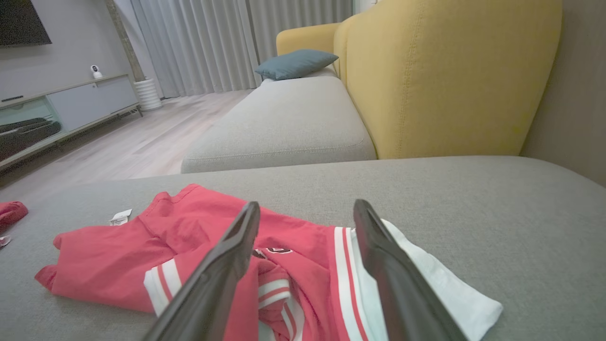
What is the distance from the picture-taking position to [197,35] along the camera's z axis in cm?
329.1

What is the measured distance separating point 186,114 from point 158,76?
65.17 inches

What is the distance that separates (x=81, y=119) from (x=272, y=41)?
2.500 m

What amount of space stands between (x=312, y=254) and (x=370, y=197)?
0.137m

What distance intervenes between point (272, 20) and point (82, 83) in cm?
237.2

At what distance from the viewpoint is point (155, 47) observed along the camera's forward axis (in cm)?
340.4

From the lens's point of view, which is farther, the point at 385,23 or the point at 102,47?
the point at 102,47

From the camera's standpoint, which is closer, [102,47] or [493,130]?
[493,130]

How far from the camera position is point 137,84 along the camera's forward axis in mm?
2859

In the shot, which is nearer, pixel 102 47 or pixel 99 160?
pixel 99 160

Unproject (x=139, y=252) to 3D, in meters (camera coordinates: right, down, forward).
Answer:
(-0.174, 0.067, 0.245)

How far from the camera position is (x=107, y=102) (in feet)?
7.716

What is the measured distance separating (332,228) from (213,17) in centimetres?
399.2

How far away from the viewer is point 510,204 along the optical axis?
28.9 cm

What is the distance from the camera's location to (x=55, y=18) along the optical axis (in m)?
2.121

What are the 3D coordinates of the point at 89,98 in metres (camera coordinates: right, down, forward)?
(-2.044, -0.869, 2.148)

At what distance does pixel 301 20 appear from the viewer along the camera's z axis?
10.298ft

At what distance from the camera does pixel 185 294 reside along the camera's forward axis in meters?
0.064

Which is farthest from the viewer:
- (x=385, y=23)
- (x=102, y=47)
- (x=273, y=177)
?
(x=102, y=47)

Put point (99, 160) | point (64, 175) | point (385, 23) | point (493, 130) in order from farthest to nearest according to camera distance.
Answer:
1. point (99, 160)
2. point (64, 175)
3. point (385, 23)
4. point (493, 130)

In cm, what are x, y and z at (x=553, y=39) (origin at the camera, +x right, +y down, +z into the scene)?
(46.1, -27.6, 39.6)

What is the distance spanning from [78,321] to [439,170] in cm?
50.1

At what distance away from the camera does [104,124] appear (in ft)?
8.938
